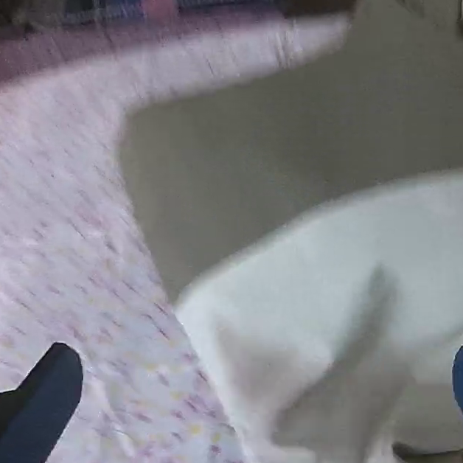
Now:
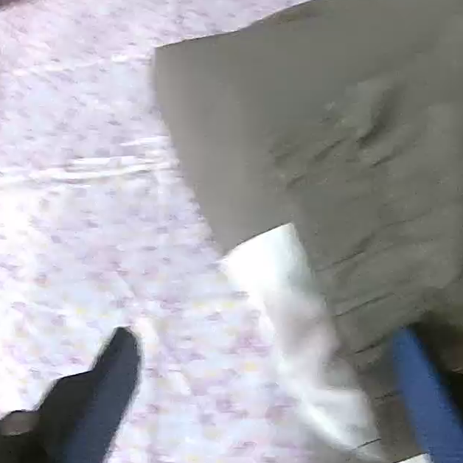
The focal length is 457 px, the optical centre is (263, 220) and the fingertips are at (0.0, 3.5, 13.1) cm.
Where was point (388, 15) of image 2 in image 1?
[341, 65]
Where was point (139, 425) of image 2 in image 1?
out of view
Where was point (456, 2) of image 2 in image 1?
[412, 47]
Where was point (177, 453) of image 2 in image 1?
out of view
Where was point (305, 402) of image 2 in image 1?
out of view
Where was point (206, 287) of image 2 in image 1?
[156, 351]
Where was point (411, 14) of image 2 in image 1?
[362, 64]
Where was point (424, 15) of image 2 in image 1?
[374, 63]
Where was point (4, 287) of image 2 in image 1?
out of view
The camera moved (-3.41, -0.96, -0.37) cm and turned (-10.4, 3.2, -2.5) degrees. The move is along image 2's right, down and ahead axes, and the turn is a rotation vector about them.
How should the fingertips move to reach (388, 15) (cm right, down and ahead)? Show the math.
Match in image 1: (341, 65)
Lens distortion: too large to triangulate
Depth: about 23.0 cm
Right of the camera: about 7.0 cm
Down from the camera: about -11.4 cm
Offset = (right, down, depth) - fingertips = (7.0, -11.4, 23.0) - (0.0, 3.5, 13.1) = (7.0, -14.9, 9.9) cm
Is that point where the fingertips would close? no
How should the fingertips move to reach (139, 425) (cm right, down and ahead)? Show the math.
Match in image 1: out of view, so can't triangulate
Depth: about 17.0 cm
Right of the camera: about -5.1 cm
Down from the camera: about 8.5 cm
Offset = (right, down, depth) - fingertips = (-5.1, 8.5, 17.0) - (0.0, 3.5, 13.1) = (-5.1, 5.0, 3.9) cm
Is that point where the fingertips would close? no
